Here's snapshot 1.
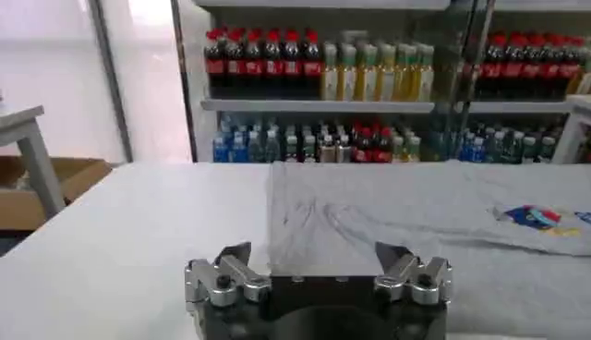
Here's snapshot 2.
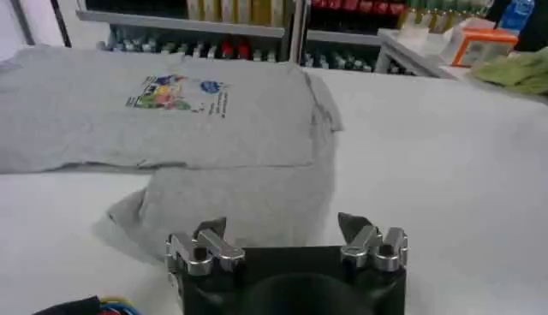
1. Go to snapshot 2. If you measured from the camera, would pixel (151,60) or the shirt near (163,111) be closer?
shirt near (163,111)
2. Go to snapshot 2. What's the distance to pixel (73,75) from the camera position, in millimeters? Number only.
484
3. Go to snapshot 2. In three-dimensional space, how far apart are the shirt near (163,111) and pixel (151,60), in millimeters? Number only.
238
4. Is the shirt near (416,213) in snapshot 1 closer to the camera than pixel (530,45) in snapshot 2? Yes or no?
yes
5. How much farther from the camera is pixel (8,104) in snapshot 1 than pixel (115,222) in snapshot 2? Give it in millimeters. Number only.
554
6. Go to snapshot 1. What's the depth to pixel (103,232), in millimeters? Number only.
305
